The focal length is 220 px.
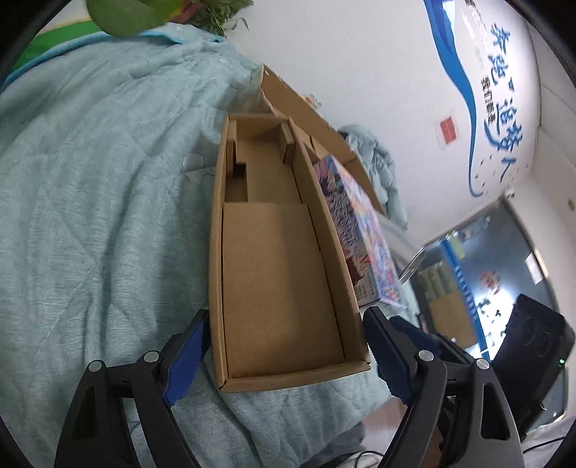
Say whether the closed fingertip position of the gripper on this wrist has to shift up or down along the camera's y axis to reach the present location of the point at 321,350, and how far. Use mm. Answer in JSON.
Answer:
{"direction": "down", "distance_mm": 24}

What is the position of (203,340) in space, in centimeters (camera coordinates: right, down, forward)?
(-4.1, 4.5, 9.6)

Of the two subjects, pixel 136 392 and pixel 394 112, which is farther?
pixel 394 112

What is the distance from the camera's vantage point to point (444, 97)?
89.8cm

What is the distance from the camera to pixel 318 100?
3.304 ft

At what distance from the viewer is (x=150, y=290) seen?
11.4 centimetres

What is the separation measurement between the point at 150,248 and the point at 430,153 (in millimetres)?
1798

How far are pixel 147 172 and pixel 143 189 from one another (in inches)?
0.72

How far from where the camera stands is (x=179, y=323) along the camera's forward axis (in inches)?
4.67

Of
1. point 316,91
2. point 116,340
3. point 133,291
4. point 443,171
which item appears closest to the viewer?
point 116,340

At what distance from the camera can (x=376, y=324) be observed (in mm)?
98

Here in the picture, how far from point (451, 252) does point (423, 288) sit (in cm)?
60.7

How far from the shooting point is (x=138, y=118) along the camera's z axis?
5.62 inches

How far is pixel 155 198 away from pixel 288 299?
0.396 ft

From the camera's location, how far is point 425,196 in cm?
167.9

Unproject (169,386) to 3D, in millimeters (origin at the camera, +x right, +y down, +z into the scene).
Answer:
(-44, 50, 61)

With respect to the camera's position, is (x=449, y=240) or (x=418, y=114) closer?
(x=418, y=114)

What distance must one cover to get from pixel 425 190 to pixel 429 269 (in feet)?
4.590

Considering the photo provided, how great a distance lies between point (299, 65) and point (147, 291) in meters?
1.194

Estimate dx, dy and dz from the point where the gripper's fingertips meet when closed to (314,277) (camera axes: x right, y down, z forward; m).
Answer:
(0.017, -0.017, 0.011)

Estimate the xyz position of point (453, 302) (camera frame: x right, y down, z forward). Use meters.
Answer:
(2.050, 0.667, 2.128)

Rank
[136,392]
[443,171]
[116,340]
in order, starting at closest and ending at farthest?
[136,392] < [116,340] < [443,171]

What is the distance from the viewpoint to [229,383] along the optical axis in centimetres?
8.5

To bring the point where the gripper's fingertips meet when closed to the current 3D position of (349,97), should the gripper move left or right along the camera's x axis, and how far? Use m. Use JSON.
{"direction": "right", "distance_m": 0.344}

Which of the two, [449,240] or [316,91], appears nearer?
[316,91]

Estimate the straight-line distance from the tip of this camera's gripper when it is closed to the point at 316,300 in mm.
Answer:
18

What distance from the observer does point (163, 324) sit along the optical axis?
111mm
